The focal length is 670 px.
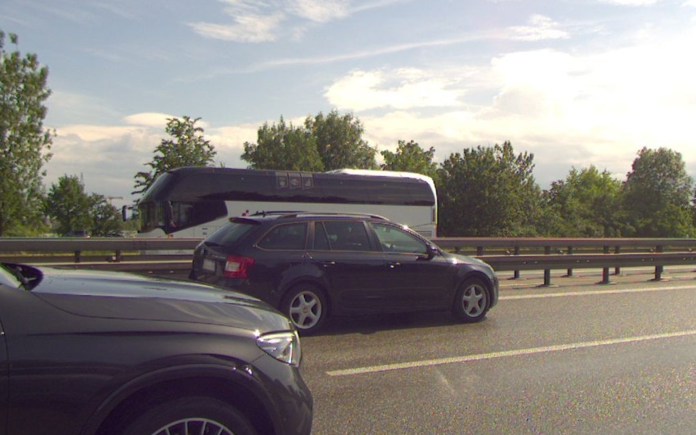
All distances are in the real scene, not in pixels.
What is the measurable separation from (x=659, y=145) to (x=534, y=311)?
57.3 meters

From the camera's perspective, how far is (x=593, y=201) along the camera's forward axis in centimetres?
5981

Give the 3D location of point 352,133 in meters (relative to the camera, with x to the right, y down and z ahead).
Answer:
(0.29, -5.64, 46.68)

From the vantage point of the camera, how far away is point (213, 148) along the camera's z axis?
4768 cm

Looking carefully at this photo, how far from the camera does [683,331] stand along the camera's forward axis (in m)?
8.75

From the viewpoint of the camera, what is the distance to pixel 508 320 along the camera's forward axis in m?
9.40

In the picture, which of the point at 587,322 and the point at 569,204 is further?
the point at 569,204

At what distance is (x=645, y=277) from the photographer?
16.2 m

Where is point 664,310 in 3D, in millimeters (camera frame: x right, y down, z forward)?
(4857, 1372, 10451)

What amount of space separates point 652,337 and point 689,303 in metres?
4.16

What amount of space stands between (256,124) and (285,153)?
2.41m

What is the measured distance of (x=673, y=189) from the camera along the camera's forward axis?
203ft

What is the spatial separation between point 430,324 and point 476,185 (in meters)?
37.5

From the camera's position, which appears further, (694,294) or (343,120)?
(343,120)

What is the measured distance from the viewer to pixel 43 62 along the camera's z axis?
34116 mm

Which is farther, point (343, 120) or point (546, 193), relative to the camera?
point (546, 193)

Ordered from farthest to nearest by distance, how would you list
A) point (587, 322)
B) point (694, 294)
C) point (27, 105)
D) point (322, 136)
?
point (322, 136)
point (27, 105)
point (694, 294)
point (587, 322)

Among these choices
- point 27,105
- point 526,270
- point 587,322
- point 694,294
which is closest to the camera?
point 587,322

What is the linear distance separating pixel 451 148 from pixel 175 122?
19.6 m

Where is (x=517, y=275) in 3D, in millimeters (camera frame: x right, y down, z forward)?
(4125, 1364, 16489)

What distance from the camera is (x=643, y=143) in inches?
2500

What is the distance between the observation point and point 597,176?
70.4 meters

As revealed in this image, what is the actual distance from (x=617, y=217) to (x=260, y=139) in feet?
107
